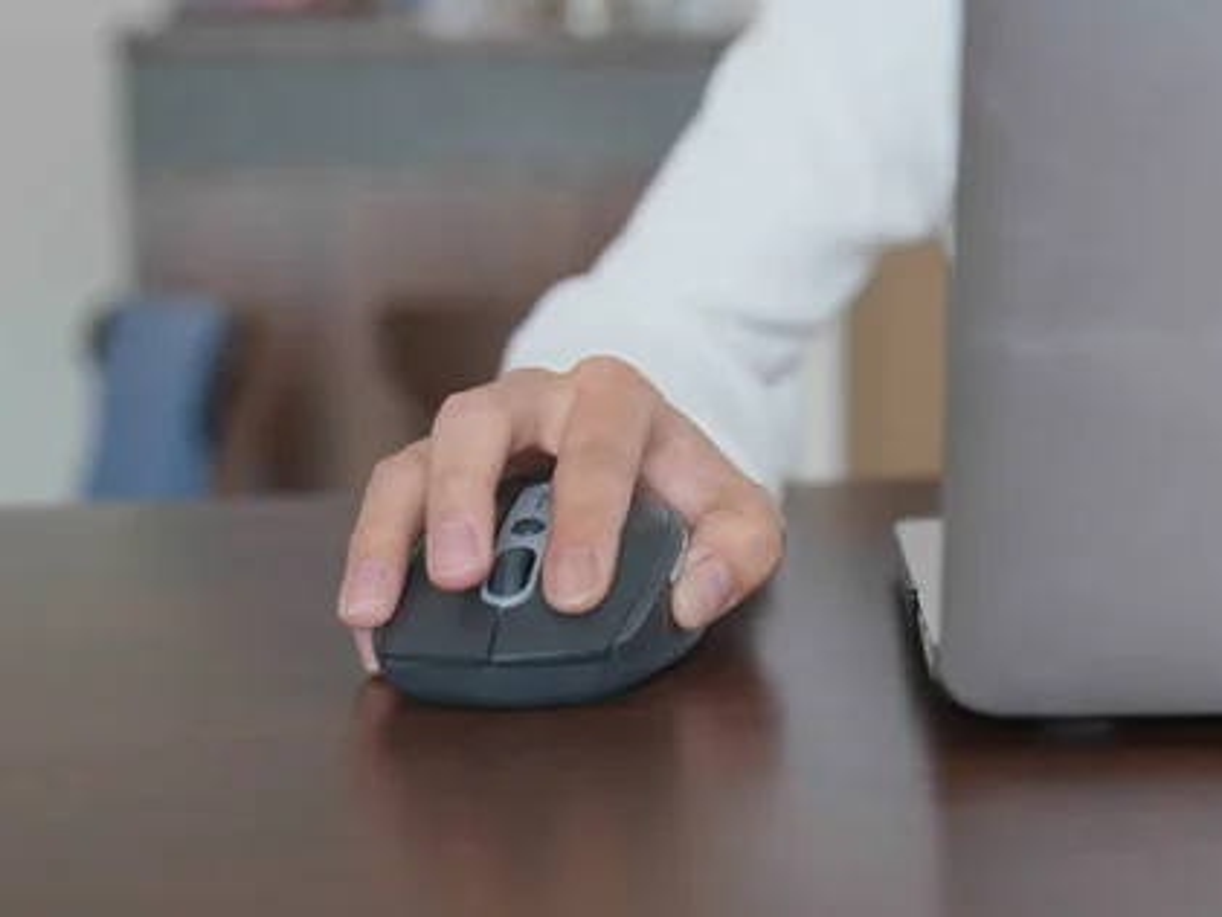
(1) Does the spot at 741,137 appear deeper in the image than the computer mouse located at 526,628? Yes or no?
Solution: Yes
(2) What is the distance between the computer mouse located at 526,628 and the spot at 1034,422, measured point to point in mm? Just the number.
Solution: 127
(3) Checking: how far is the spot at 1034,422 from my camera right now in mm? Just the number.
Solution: 636
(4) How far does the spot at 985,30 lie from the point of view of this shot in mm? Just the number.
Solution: 620
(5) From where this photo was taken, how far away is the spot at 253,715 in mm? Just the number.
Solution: 680
